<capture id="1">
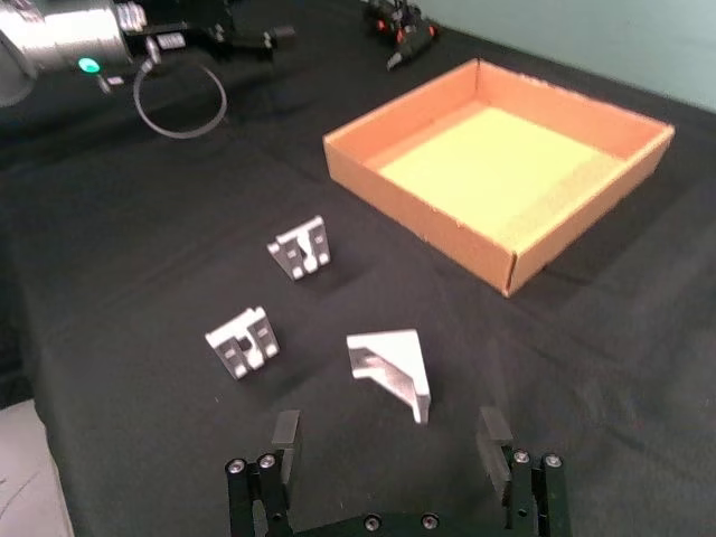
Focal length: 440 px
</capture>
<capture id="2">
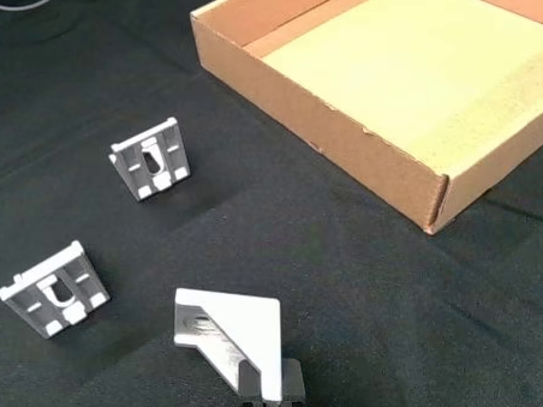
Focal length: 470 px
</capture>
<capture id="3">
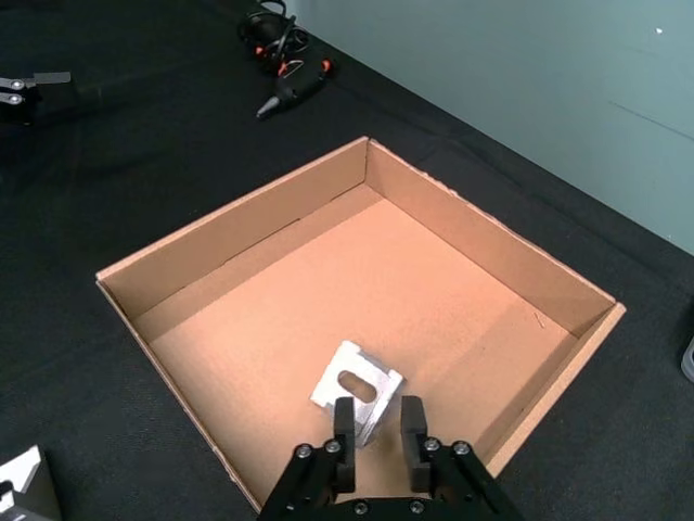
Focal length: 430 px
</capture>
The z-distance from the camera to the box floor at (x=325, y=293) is 0.270 m.
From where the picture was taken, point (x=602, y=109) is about 0.559 m away.
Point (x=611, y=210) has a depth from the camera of 0.336 m.
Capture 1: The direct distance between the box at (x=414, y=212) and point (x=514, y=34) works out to 0.724 m.
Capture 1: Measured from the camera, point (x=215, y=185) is 0.417 m away.
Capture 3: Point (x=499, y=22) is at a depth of 0.613 m.
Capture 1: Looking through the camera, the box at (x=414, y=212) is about 0.328 m away.
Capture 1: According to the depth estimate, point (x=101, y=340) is 0.305 m from the camera.
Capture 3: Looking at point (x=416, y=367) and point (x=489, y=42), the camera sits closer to point (x=416, y=367).
